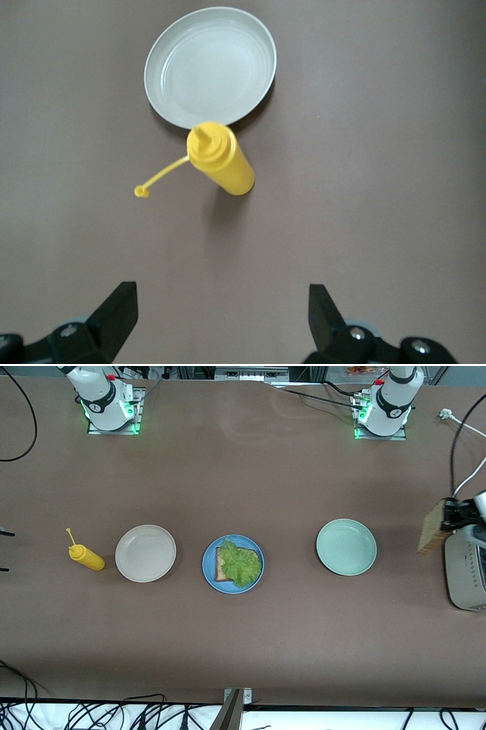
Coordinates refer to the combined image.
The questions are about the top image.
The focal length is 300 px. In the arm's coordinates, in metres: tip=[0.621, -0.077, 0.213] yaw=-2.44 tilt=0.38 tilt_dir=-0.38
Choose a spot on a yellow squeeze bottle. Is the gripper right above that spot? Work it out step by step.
Yellow squeeze bottle: at (221, 159)
Going straight down, the gripper lands at: (266, 266)
Error right in the image ~ -0.023 m
Error up in the image ~ 0.100 m
Image right, in the arm's axes = (cos(yaw), sin(yaw)) = (cos(-2.44), sin(-2.44)) = (-0.764, -0.645)
Image up, in the arm's axes = (-sin(yaw), cos(yaw)) = (0.645, -0.764)
Move = error right * image right + error up * image up = -0.023 * (-0.764, -0.645) + 0.100 * (0.645, -0.764) = (0.082, -0.062) m
New position = tip + move = (0.621, -0.077) + (0.082, -0.062) = (0.703, -0.139) m
Length of the move = sqrt(0.082**2 + (-0.062)**2) = 0.103 m
Lined up (within 0.02 m)? 0.103 >= 0.02, so no
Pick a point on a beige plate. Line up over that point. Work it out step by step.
Beige plate: at (210, 66)
Going straight down, the gripper lands at: (266, 266)
Error right in the image ~ -0.076 m
Error up in the image ~ 0.292 m
Image right, in the arm's axes = (cos(yaw), sin(yaw)) = (cos(-2.44), sin(-2.44)) = (-0.764, -0.645)
Image up, in the arm's axes = (-sin(yaw), cos(yaw)) = (0.645, -0.764)
Move = error right * image right + error up * image up = -0.076 * (-0.764, -0.645) + 0.292 * (0.645, -0.764) = (0.246, -0.174) m
New position = tip + move = (0.621, -0.077) + (0.246, -0.174) = (0.867, -0.251) m
Length of the move = sqrt(0.246**2 + (-0.174)**2) = 0.301 m
Lined up before the move (within 0.02 m)? 0.301 >= 0.02, so no
